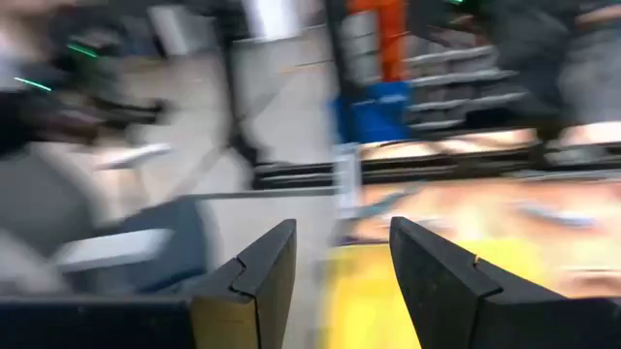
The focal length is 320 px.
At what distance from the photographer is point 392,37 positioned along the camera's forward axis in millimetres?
2328

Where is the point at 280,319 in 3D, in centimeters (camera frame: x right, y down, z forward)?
(-0.8, 3.7, 8.0)

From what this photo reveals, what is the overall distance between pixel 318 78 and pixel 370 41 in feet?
5.684

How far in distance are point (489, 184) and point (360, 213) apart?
260 millimetres

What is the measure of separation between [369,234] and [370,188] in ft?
0.450

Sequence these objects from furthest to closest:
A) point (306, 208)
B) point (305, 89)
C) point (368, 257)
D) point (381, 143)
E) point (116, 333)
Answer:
point (305, 89)
point (306, 208)
point (381, 143)
point (368, 257)
point (116, 333)

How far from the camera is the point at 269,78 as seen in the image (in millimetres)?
4677

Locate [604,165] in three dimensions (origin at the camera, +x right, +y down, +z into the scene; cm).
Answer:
(53.6, -1.9, 56.6)

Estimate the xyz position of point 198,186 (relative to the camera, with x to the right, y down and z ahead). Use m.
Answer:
(-0.917, 0.087, 2.524)

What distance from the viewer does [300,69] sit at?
4669 mm

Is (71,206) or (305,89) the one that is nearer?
(71,206)

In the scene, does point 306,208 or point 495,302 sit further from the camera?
point 306,208

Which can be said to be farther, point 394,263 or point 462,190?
point 462,190

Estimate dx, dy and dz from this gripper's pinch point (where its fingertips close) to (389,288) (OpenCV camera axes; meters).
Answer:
(0.105, 0.150, 0.356)

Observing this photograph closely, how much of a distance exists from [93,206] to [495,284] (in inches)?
58.21

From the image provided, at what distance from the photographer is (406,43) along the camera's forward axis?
6.684ft

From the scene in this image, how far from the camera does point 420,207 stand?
0.599m

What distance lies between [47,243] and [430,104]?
2.142 m

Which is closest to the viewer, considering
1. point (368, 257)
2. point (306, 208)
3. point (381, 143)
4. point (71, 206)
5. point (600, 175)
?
point (368, 257)

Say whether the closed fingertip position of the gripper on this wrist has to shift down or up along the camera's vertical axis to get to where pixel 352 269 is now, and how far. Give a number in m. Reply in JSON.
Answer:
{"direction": "down", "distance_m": 0.127}

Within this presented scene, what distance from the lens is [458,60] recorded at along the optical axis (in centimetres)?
197.6

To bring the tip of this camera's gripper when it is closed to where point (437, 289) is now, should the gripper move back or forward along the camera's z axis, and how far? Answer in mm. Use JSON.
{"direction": "back", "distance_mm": 36}

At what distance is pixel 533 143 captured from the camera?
597mm

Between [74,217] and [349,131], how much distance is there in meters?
1.053

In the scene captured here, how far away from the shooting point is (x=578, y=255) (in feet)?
1.458

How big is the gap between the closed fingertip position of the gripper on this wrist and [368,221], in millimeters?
500

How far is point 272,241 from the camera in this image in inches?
3.26
